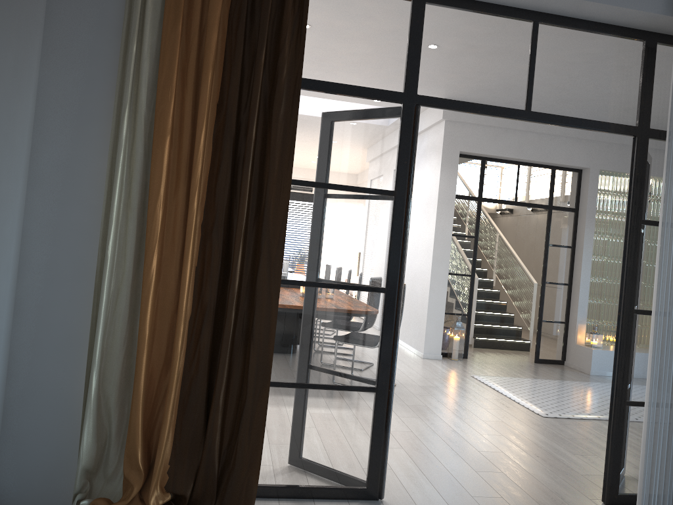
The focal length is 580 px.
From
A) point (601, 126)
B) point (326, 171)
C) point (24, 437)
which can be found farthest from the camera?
point (601, 126)

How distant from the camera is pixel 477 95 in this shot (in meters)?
3.17

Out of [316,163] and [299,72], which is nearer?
[299,72]

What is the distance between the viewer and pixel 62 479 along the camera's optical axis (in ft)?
8.50

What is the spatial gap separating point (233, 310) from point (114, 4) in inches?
58.3

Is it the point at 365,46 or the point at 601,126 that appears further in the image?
the point at 601,126

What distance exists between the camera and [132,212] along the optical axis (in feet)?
8.43

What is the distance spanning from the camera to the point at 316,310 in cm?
301

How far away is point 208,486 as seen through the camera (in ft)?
8.29

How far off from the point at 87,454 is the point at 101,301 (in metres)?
0.65

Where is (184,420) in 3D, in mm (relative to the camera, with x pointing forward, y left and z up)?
(2571, 671, -808)

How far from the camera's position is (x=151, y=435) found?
257cm

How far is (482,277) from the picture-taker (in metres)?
10.6

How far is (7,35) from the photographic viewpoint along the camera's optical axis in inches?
87.1

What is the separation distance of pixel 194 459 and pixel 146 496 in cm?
24

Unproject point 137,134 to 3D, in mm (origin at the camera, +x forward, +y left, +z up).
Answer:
(2577, 882, 454)

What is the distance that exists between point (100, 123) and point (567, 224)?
6869 millimetres

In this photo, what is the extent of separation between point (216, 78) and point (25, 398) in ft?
5.42

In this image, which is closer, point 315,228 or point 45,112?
point 45,112

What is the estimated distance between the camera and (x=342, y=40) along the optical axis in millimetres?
3036

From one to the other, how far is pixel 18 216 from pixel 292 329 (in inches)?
53.7

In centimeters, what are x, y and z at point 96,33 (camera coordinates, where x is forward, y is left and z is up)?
(262, 108, 91)

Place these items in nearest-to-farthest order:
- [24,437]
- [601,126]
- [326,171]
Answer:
1. [24,437]
2. [326,171]
3. [601,126]
